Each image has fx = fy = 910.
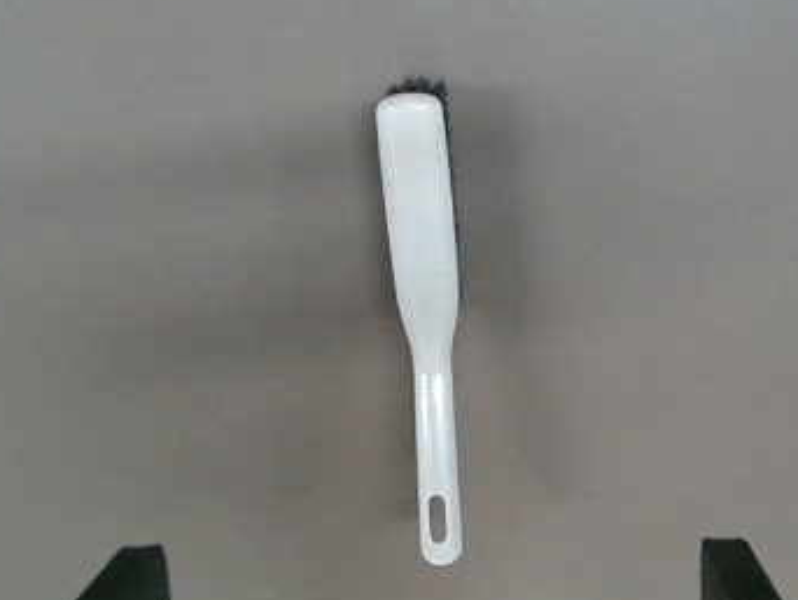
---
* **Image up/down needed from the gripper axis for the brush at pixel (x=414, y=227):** up
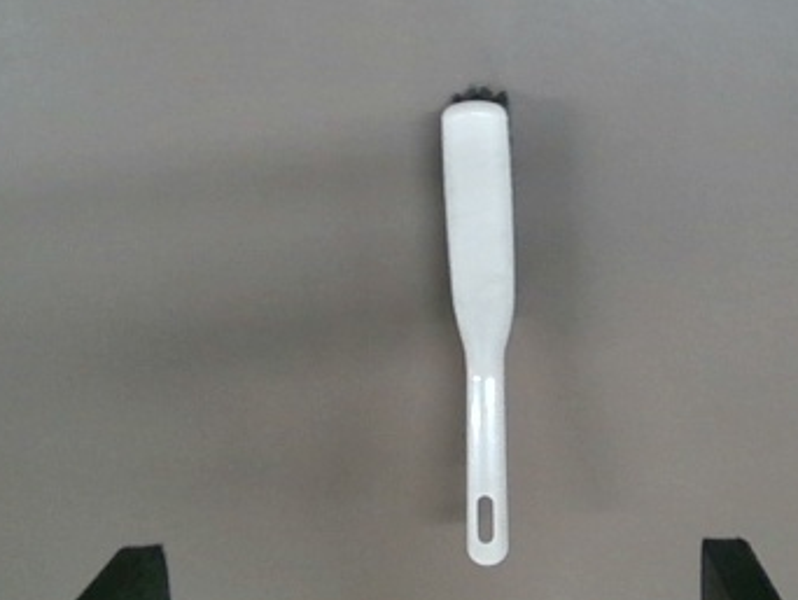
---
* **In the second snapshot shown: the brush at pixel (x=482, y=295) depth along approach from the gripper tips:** 16 inches
